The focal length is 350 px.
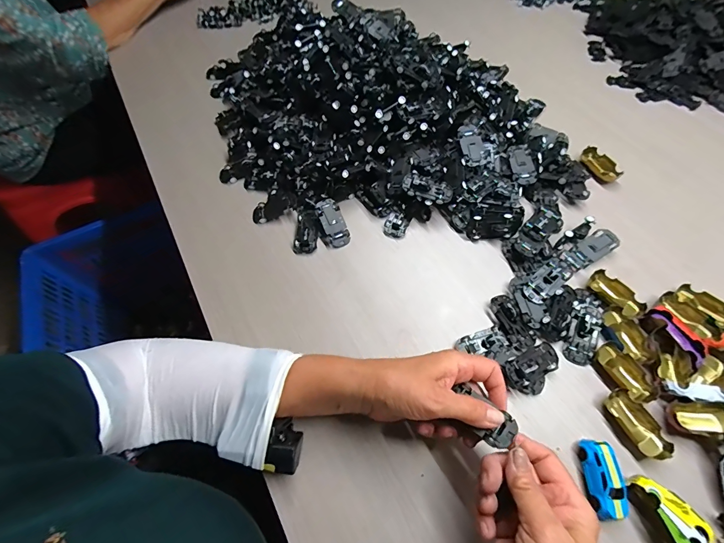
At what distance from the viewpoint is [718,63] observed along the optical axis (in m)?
0.567

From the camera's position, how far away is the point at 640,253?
1.414 feet

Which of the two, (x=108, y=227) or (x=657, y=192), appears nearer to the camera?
(x=657, y=192)

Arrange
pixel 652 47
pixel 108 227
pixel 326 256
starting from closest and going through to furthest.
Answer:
1. pixel 326 256
2. pixel 652 47
3. pixel 108 227

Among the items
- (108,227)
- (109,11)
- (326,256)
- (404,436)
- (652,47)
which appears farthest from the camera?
(108,227)

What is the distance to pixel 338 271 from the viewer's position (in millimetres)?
436

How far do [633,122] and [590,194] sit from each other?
202 mm

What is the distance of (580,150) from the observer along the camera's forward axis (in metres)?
0.507

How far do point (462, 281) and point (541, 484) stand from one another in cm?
22.3

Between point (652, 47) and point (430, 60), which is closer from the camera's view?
point (430, 60)

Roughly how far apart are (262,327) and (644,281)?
1.537 feet

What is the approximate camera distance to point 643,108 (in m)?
0.562

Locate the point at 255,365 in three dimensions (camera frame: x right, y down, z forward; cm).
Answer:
(-9.6, 8.5, 31.7)

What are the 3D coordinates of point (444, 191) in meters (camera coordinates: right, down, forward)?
(0.108, -0.104, 0.447)

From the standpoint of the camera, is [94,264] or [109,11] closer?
[109,11]

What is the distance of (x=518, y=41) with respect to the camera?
2.191 ft

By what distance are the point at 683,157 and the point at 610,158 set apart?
12.5cm

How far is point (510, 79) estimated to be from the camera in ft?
1.933

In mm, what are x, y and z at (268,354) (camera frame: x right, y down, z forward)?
(-86, 77, 324)

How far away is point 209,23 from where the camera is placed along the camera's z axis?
2.565 ft

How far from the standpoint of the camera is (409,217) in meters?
0.461

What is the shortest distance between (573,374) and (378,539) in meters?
0.252

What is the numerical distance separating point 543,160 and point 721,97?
1.203 ft
